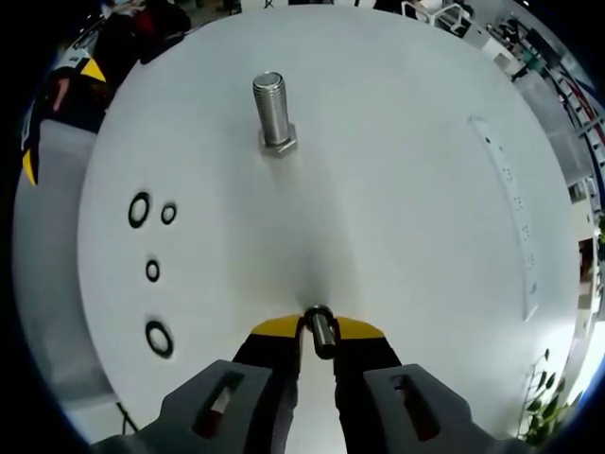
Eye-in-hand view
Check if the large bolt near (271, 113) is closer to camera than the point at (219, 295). Yes.
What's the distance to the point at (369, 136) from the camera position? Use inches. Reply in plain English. The distance from the camera to the point at (369, 136) is 6.1 inches.
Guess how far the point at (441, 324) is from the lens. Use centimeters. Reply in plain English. In this image, the depth of the point at (441, 324) is roughly 12.9 centimeters.
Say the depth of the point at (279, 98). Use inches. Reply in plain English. From the viewpoint of this photo, the point at (279, 98) is 3.8 inches away.
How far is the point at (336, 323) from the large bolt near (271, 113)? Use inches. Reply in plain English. A string stretched from the point at (336, 323) to the large bolt near (271, 113) would measure 5.0 inches.
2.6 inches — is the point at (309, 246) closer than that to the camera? No.
